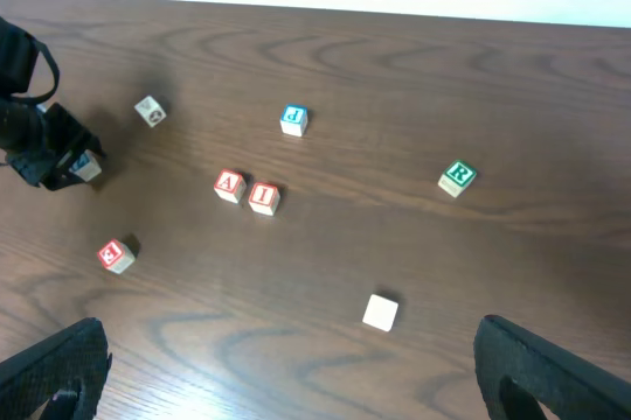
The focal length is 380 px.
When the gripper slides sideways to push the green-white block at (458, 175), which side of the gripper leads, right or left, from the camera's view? right
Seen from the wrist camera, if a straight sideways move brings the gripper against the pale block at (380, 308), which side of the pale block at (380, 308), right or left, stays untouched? right
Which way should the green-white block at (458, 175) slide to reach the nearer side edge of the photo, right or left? right
